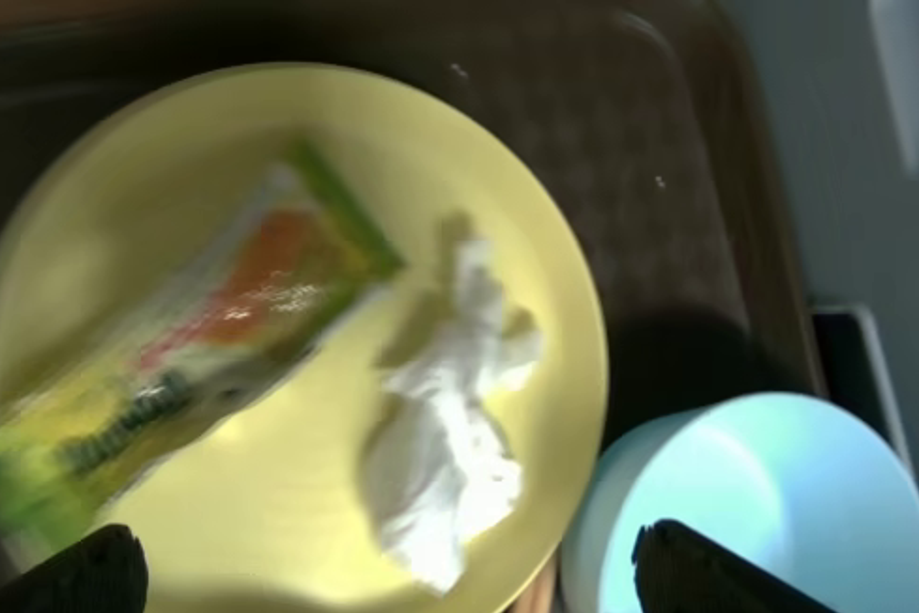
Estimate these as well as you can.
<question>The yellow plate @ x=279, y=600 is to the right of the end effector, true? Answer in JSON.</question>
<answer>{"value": false}</answer>
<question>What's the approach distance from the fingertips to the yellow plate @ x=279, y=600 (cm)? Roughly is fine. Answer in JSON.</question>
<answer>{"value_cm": 6}</answer>
